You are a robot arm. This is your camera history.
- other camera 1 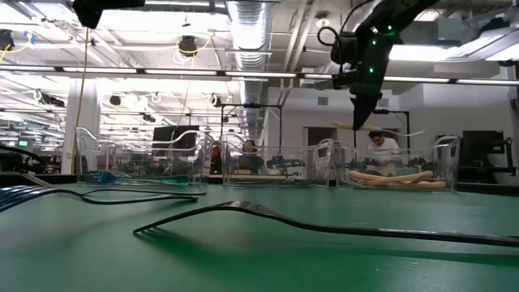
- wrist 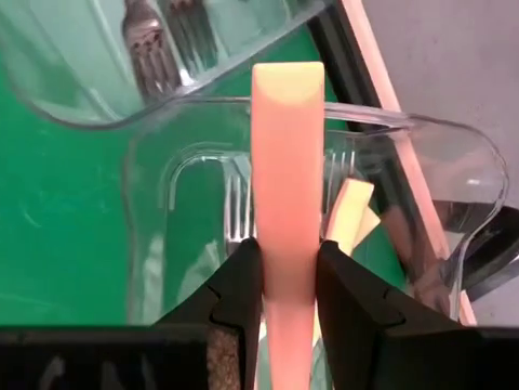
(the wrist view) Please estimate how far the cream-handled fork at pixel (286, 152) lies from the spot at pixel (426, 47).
Somewhere around 131.4 cm.

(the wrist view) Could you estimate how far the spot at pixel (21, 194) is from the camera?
Close to 22.2 cm.

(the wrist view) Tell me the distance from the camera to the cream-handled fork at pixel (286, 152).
About 9.0 cm from the camera.

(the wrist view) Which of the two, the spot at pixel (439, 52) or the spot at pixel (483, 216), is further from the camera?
The more distant is the spot at pixel (439, 52).

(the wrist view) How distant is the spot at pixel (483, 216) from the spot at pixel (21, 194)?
Straight line: 30.8 cm.

